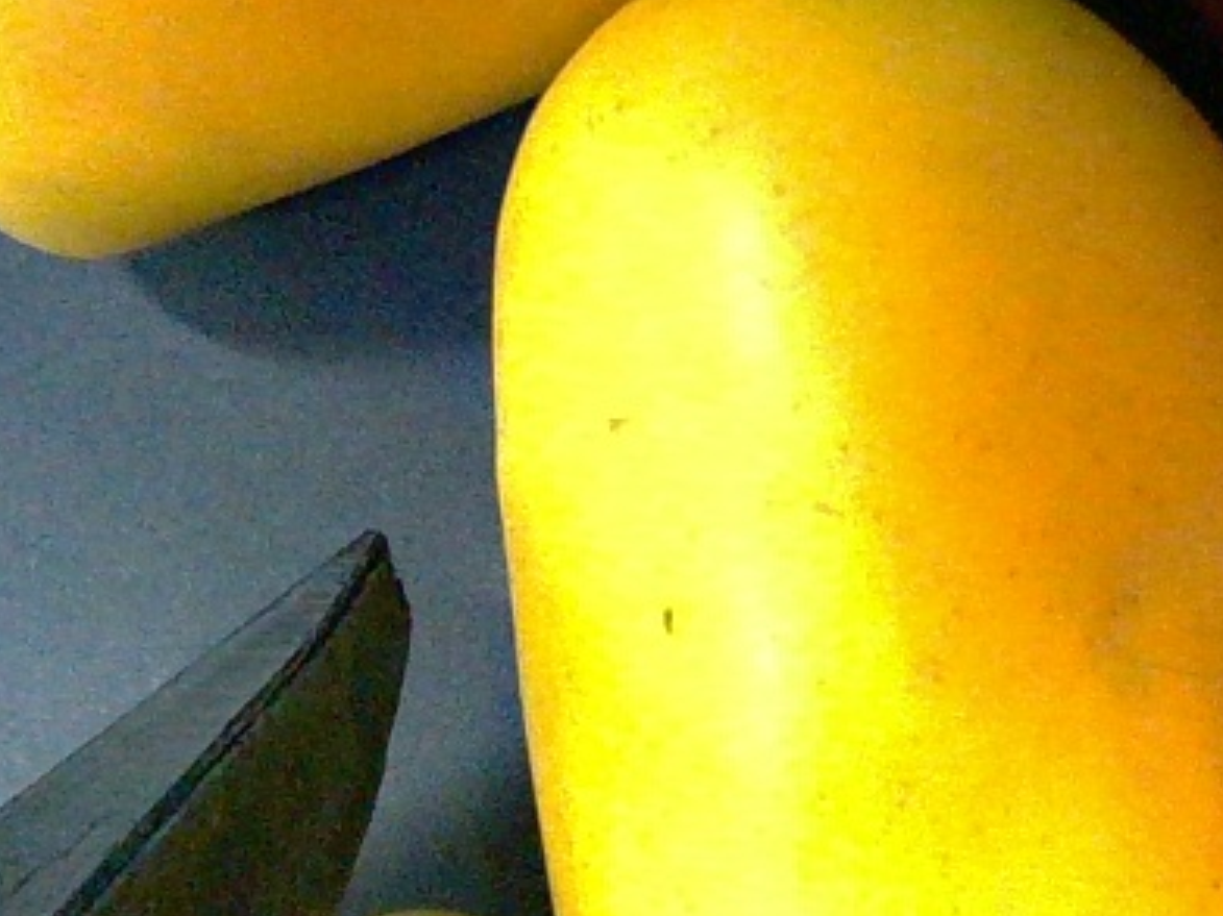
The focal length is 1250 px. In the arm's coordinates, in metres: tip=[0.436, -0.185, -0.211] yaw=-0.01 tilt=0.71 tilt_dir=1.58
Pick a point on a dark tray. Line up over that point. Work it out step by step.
Dark tray: pixel (45, 464)
Where the gripper would land: (889, 566)
Error right in the image ≈ -0.085 m
Error up in the image ≈ 0.008 m
Image right, in the arm's axes = (cos(yaw), sin(yaw)) = (cos(-0.01), sin(-0.01)) = (1.000, -0.010)
Image up, in the arm's axes = (-sin(yaw), cos(yaw)) = (0.010, 1.000)
Move = error right * image right + error up * image up = -0.085 * (1.000, -0.010) + 0.008 * (0.010, 1.000) = (-0.085, 0.009) m
New position = tip + move = (0.436, -0.185) + (-0.085, 0.009) = (0.351, -0.176) m
Length of the move = sqrt((-0.085)^2 + 0.009^2) = 0.085 m
Lined up before moving (within 0.02 m)? 0.085 >= 0.02, so no
